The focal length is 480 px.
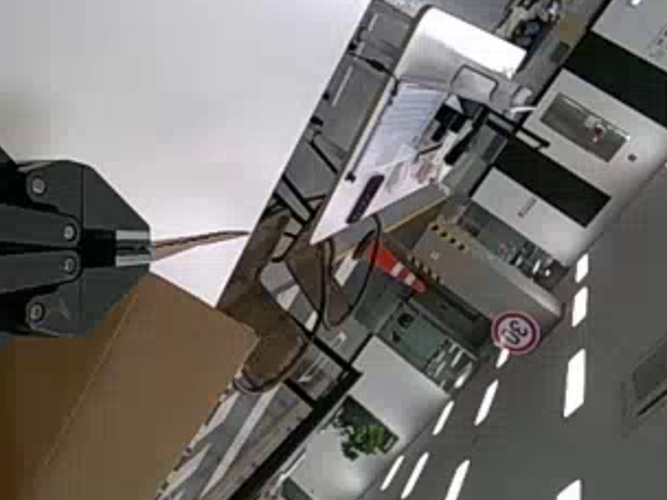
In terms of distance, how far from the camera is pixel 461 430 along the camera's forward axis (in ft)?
27.846

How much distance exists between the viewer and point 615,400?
406.9 centimetres

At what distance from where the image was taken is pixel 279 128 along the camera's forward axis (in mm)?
495

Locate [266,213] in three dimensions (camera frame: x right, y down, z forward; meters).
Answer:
(-0.227, -0.124, 1.619)

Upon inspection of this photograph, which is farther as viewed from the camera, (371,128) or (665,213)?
(665,213)

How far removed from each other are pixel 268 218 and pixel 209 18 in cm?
130.7

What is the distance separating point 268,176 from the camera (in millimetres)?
546

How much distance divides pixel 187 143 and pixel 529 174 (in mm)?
10674

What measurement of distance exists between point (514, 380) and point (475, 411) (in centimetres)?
139.4

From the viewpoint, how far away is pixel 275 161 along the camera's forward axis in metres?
0.533

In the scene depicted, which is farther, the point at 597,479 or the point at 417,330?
the point at 417,330

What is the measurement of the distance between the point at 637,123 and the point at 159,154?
10606mm

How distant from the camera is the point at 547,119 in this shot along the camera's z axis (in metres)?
9.632

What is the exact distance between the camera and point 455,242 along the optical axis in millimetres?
8264

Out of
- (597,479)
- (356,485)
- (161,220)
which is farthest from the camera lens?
(356,485)

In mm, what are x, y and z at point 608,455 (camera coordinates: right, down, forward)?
(2089, 1559, 3546)

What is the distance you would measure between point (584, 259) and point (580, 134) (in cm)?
251.4

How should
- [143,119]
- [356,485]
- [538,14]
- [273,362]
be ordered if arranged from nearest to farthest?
[143,119], [273,362], [538,14], [356,485]

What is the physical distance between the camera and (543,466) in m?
4.463

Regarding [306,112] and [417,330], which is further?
[417,330]

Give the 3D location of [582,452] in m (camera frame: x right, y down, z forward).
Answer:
(2.100, 1.714, 3.948)

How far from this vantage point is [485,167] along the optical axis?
10465 mm

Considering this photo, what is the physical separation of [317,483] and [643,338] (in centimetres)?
647.8
